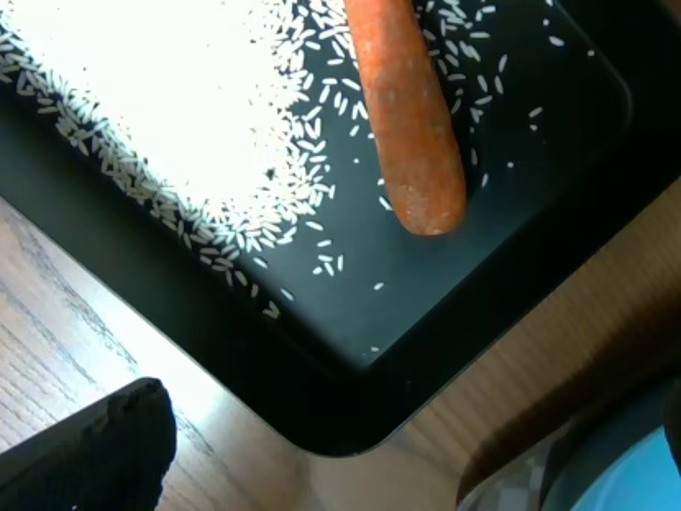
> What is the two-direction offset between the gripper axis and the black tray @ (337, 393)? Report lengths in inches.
1.2 inches left, 3.5 inches down.
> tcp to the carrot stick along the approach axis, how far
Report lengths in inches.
About 4.1 inches.
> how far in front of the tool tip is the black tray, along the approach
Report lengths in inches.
About 3.7 inches.
